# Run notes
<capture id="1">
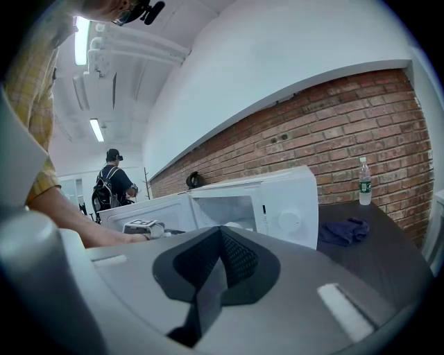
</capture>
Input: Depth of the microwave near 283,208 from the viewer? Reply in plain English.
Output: 174 mm from the camera.
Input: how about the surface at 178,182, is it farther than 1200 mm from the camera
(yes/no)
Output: yes
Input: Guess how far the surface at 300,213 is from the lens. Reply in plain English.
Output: About 152 mm from the camera.
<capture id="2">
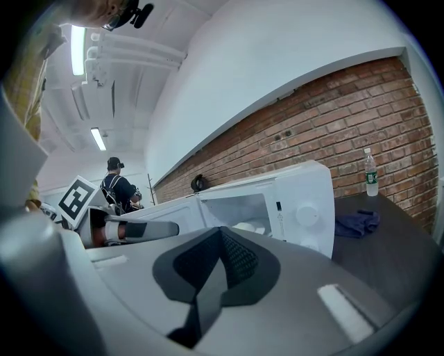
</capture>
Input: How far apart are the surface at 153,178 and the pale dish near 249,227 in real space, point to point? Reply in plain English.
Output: Best guess: 3138 mm.
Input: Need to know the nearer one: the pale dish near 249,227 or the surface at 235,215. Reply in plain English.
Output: That would be the pale dish near 249,227.
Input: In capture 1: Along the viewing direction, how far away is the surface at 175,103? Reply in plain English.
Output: Around 1273 mm.
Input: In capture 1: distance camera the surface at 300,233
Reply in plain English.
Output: I'd estimate 152 mm.
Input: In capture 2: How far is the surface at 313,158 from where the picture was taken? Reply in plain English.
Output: About 503 mm.
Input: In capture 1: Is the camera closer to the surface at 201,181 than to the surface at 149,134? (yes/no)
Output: yes
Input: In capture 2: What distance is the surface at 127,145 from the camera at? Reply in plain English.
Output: Maybe 3068 mm.
